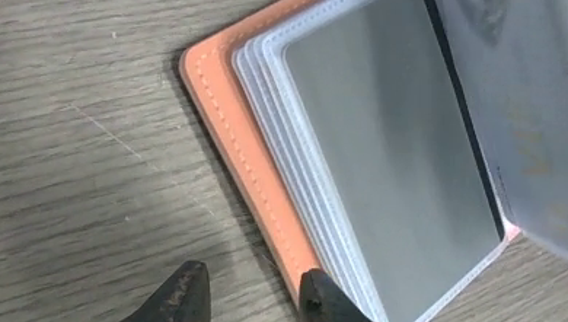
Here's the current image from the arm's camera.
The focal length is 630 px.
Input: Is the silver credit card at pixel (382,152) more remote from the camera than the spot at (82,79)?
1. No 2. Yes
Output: 2
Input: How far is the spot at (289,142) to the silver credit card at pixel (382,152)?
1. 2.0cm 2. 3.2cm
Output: 2
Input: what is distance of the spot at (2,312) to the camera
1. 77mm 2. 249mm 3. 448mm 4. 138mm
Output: 4
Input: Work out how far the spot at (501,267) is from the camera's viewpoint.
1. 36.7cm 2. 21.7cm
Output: 2
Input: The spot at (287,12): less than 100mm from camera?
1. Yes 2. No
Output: 2
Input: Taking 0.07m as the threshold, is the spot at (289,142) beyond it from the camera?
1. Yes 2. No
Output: 1
